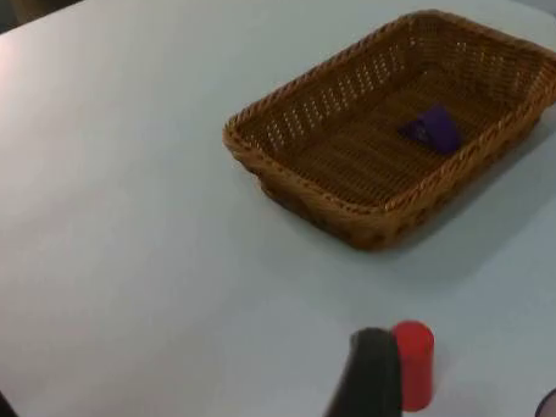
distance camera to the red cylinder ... 45.9 cm
